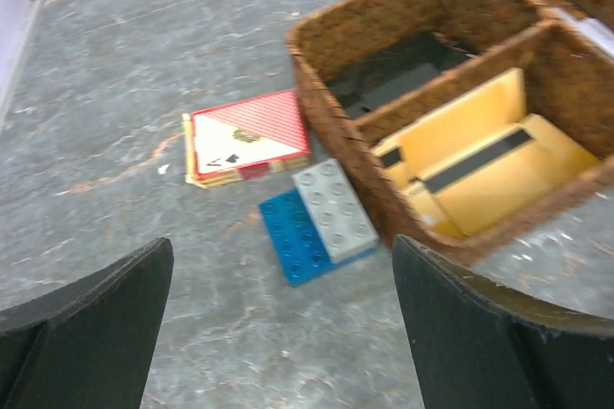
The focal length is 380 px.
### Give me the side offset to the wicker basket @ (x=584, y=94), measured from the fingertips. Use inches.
7.6 inches to the right

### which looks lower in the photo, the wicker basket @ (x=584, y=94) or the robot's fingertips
the robot's fingertips

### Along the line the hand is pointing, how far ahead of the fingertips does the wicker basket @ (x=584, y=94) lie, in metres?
0.123 metres

